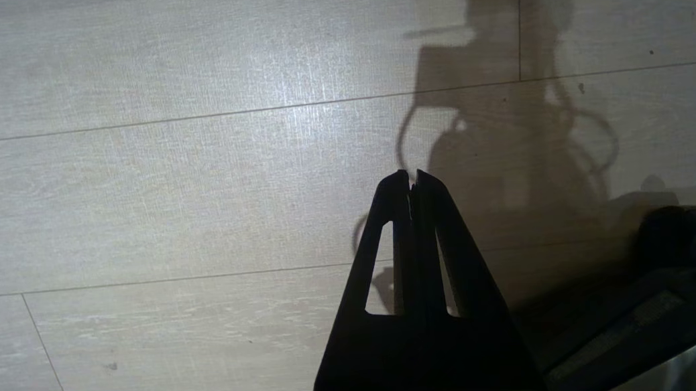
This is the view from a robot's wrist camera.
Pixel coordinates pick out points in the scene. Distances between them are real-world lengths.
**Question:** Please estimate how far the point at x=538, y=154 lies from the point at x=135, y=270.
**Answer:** 50.3 cm.

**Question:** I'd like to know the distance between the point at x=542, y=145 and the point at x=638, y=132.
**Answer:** 10.5 cm.

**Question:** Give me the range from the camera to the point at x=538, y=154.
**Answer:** 47.6 cm.

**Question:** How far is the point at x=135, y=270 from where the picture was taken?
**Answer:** 55.5 cm.

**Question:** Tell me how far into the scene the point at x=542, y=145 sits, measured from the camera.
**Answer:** 47.2 cm.

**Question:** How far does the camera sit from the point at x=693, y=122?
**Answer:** 45.3 cm.

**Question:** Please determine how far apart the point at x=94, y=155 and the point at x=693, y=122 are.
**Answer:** 66.8 cm.

